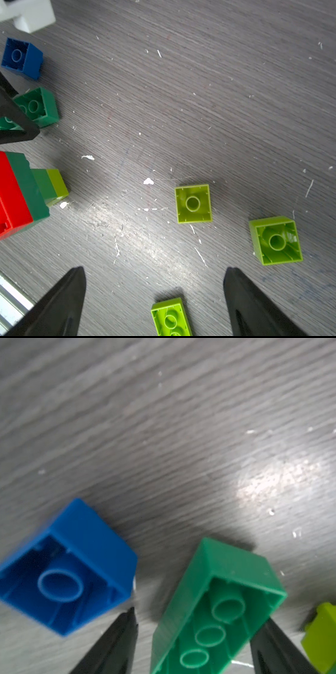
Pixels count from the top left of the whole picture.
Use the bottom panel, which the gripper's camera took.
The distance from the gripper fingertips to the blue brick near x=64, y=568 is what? About 2.4 in from the blue brick near x=64, y=568.
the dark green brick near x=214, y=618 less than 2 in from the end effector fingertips yes
